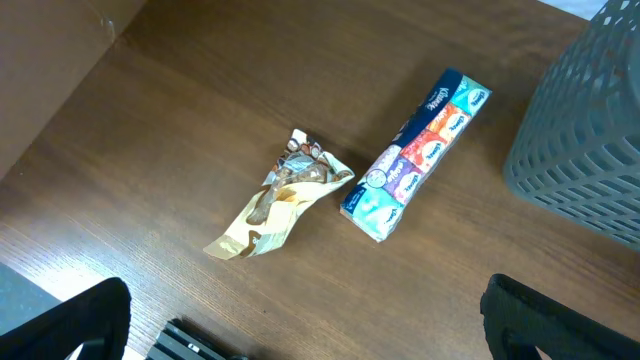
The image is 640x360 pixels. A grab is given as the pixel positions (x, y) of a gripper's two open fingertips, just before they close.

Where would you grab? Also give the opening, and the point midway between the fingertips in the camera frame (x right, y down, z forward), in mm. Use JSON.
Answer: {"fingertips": [[388, 135], [439, 172]], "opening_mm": 90, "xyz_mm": [133, -39, 467]}

